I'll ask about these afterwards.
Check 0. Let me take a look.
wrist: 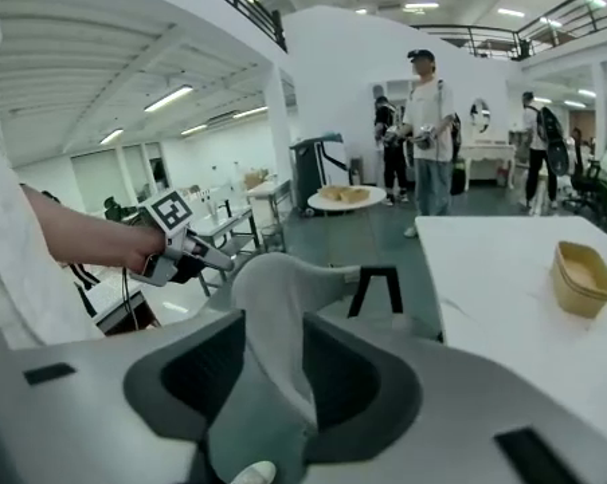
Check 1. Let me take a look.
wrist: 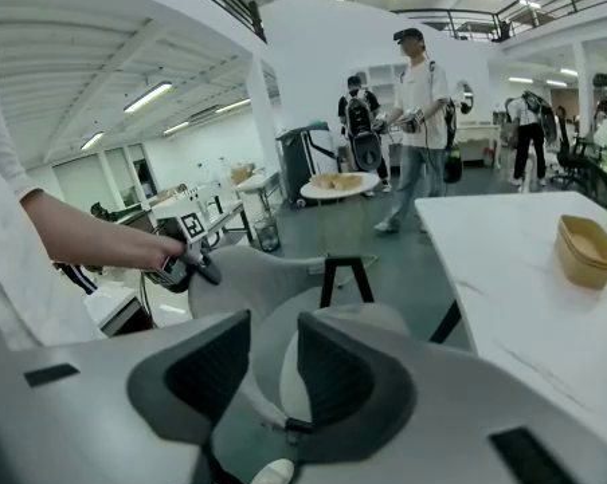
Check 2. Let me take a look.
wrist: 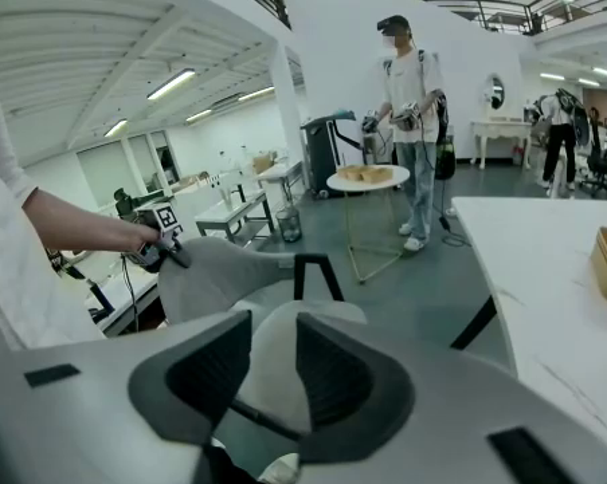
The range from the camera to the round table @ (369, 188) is 0.98 m.
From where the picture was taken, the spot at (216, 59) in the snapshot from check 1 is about 2.36 m away.
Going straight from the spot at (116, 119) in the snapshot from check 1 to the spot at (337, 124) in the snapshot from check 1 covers 4.70 m.
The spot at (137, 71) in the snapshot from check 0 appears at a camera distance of 1.40 m.
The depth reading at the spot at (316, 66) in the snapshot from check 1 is 2.70 m.
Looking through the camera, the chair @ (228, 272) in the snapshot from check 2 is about 0.63 m away.
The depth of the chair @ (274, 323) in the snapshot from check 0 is 0.49 m.
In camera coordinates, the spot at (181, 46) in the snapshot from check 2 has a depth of 1.66 m.
